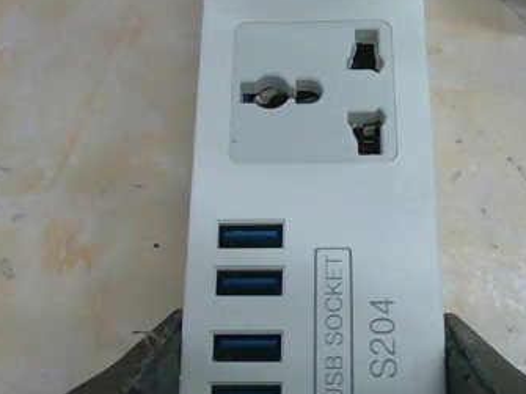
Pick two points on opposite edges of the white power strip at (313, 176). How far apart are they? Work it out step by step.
Actual size ≈ 4.7 cm
Edges: (193, 176), (432, 176)
Apparent size = 432 - 193 = 239 px
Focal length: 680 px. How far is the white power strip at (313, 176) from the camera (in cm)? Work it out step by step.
Depth = focal length × actual size / apparent size = 680 × 4.7 / 239 = 13.4 cm
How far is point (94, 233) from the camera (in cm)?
16.5
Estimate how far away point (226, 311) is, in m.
0.126
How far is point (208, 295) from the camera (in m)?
0.128
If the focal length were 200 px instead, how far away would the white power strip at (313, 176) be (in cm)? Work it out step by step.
Depth = focal length × actual size / apparent size = 200 × 4.7 / 239 = 3.9 cm
